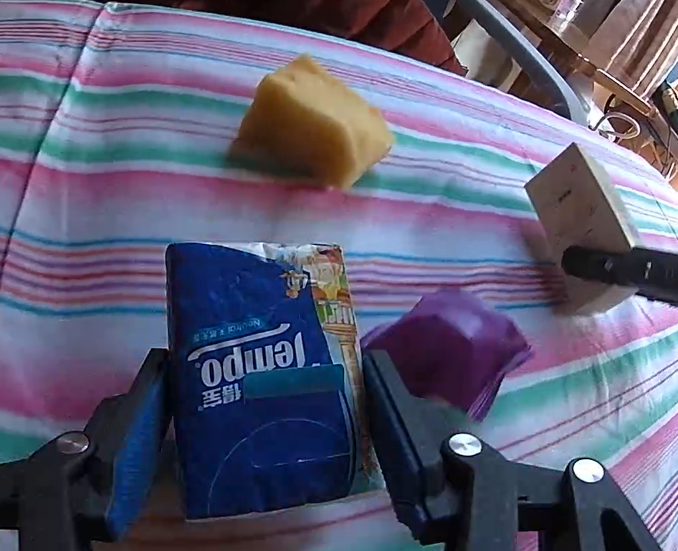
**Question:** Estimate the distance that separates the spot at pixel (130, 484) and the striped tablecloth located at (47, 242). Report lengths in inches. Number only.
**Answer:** 4.4

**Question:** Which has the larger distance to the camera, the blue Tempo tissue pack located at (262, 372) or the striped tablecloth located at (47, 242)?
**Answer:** striped tablecloth

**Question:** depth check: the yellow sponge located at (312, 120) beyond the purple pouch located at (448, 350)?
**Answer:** yes

